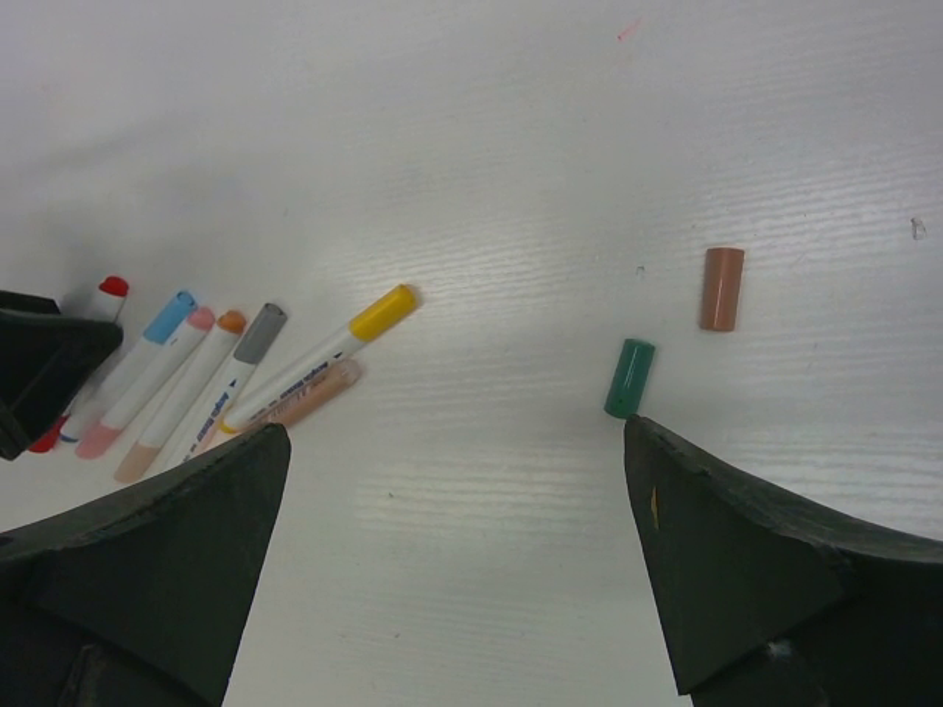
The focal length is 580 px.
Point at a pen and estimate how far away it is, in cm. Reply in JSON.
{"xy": [398, 302], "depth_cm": 25.3}
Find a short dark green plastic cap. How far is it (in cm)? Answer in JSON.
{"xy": [629, 379], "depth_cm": 22.5}
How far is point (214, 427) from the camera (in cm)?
29.6
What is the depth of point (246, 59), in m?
0.274
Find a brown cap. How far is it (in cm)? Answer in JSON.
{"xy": [725, 261], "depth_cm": 20.9}
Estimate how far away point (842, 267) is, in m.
0.204
